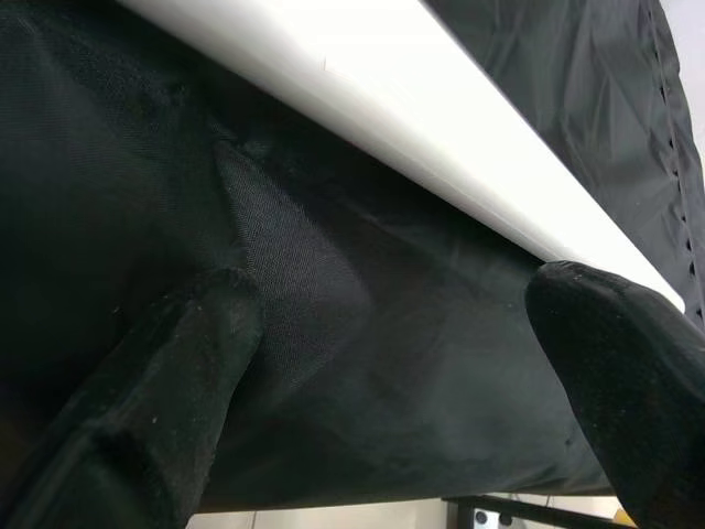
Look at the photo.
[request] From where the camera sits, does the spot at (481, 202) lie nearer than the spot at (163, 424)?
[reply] Nope.
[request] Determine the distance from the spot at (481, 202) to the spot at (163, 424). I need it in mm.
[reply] Approx. 94 millimeters.
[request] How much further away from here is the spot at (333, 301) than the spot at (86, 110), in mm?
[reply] Approx. 32 millimeters.
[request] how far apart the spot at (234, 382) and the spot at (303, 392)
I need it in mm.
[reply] Approx. 27 millimeters.
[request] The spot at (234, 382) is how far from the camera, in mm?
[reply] Approx. 88 millimeters.
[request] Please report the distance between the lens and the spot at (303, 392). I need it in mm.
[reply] Approx. 110 millimeters.
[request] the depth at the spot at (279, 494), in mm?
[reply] Approx. 107 millimeters.
